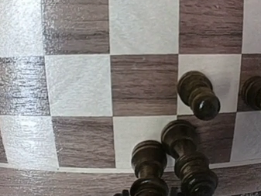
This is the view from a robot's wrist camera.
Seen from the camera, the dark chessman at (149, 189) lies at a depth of 9.4 centimeters.
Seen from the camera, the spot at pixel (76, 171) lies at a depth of 13.7 centimeters.
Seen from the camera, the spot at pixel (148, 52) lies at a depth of 11.6 centimeters.
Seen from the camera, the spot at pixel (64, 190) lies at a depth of 14.2 centimeters.
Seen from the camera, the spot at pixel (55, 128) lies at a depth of 12.9 centimeters.
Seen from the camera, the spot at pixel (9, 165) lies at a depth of 13.7 centimeters.
